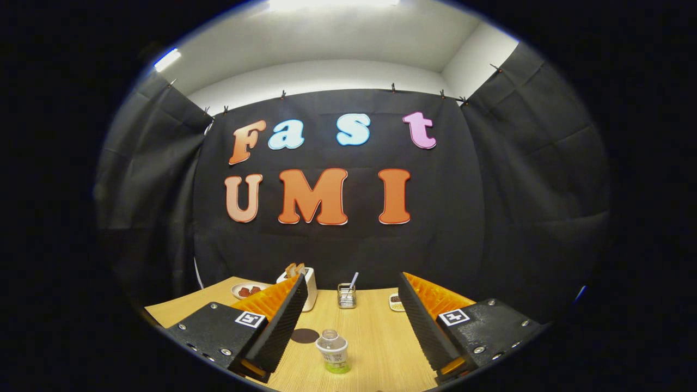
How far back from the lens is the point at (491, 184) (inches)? 29.1in
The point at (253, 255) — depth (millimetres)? 845mm
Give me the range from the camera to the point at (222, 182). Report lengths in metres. 0.931m
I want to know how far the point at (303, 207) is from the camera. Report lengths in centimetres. 83.9cm
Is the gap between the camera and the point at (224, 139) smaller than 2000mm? yes
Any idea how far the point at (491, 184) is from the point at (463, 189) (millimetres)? 183mm
